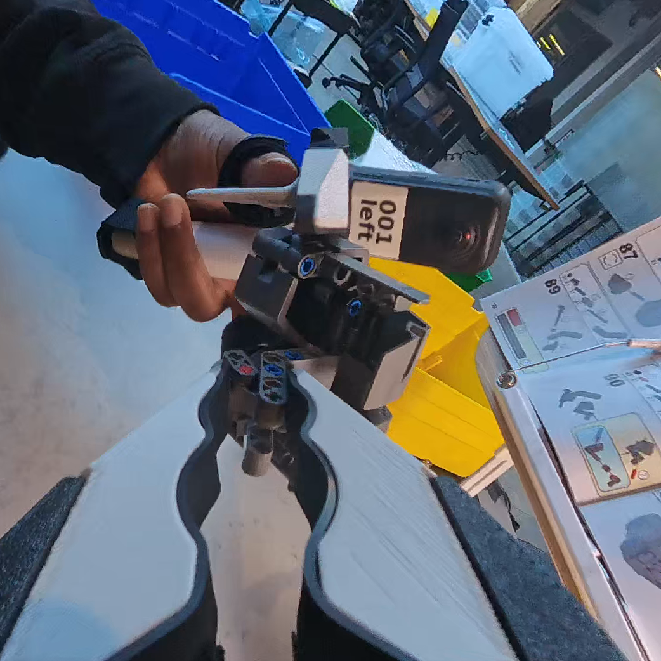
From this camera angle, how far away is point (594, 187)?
5.60m

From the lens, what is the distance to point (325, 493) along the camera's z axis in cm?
9.3

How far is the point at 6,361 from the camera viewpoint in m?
0.28

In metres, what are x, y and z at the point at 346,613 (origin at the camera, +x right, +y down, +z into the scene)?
(0.002, 0.039, 0.065)

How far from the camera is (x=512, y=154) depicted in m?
3.38

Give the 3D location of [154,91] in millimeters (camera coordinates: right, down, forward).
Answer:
(-91, -114, 272)

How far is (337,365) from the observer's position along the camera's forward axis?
156mm

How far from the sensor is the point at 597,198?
217.50 inches

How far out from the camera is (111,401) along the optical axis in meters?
0.32

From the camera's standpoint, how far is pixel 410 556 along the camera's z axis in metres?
0.08

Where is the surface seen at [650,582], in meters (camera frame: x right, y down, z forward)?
(0.155, 0.127, 0.254)

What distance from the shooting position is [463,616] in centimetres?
6.6
